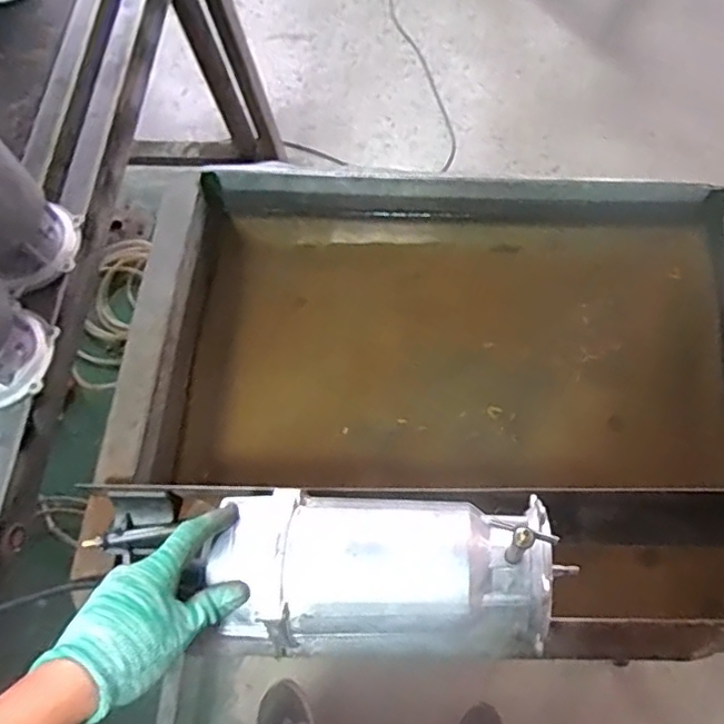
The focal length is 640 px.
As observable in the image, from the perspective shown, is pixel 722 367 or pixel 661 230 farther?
pixel 661 230

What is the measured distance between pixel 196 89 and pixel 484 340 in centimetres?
156.7

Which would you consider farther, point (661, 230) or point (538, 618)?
point (661, 230)

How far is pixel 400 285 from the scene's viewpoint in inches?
37.08

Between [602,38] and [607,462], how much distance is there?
179.1 cm

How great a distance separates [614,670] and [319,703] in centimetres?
62.3

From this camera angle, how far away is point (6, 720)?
41.6 centimetres

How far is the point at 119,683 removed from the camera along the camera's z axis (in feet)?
1.493

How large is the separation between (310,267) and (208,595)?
54.6 centimetres

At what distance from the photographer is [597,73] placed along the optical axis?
2.004 metres

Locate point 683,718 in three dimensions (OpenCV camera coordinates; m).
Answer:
(0.641, 0.715, 1.139)

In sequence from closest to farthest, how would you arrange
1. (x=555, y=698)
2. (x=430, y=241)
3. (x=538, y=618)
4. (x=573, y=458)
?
(x=538, y=618)
(x=573, y=458)
(x=430, y=241)
(x=555, y=698)

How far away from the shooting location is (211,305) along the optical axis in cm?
94.3

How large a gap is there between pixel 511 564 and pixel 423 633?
96mm

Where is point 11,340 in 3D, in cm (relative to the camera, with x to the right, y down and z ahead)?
(-36.5, -1.8, 77.8)

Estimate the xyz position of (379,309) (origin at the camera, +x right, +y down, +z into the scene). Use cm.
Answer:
(3.5, -7.2, 94.1)

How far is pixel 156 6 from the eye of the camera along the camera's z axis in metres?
1.084

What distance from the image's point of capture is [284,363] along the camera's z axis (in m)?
0.931

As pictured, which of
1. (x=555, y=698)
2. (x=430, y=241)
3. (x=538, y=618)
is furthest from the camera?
(x=555, y=698)

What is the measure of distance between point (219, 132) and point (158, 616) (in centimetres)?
181.9

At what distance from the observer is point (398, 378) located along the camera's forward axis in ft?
2.997

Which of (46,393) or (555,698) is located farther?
(555,698)

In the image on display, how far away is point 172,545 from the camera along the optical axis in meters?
0.517
